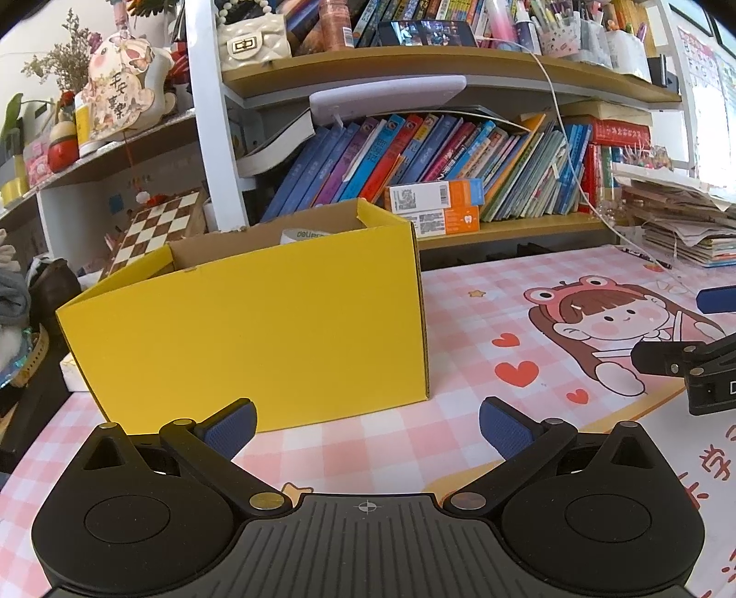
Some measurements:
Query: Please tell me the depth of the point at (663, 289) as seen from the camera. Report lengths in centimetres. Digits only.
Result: 31.7
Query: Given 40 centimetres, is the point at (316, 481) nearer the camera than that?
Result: Yes
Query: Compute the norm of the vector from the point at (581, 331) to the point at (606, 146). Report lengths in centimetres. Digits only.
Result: 60.9
